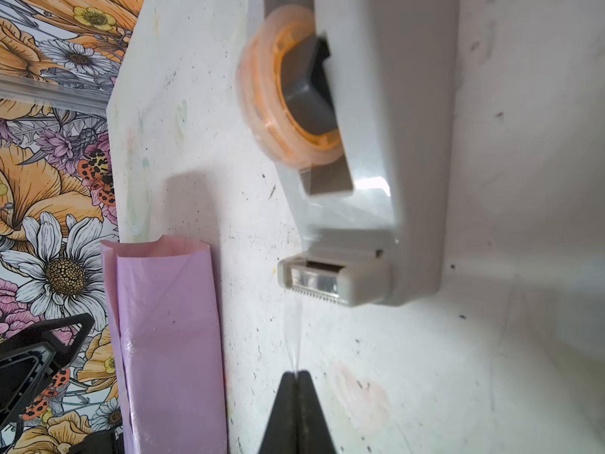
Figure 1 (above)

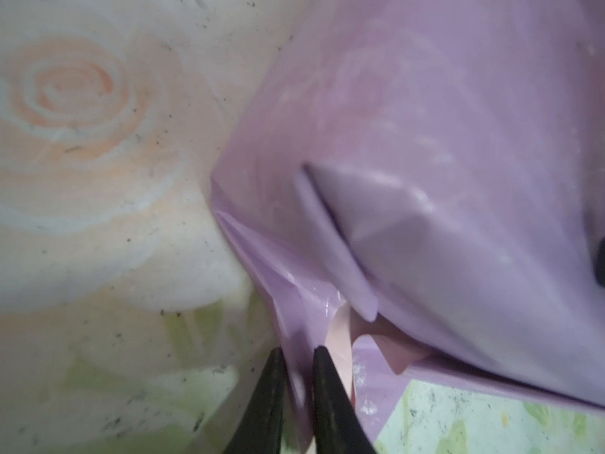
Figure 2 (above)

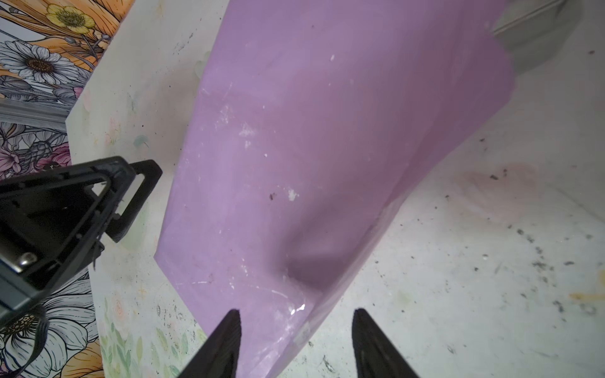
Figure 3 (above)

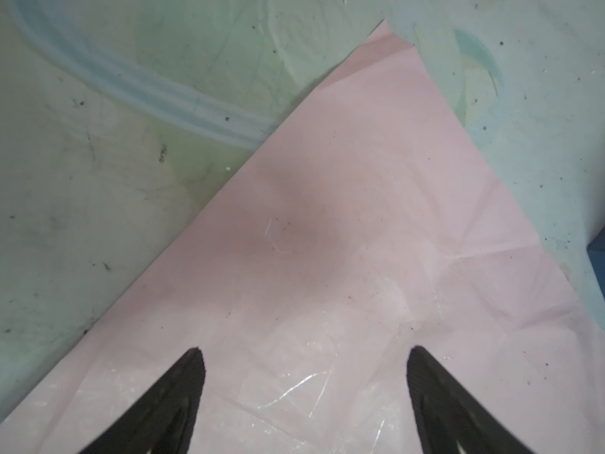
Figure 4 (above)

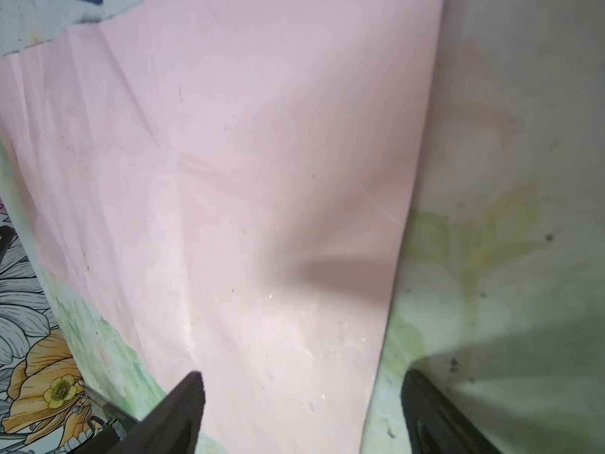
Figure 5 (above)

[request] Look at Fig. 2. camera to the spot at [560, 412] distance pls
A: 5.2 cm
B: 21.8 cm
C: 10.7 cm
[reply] B
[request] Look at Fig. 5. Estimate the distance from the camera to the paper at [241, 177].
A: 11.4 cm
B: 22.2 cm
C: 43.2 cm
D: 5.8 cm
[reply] A
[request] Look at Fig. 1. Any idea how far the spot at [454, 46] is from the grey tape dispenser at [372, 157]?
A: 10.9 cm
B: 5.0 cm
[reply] B
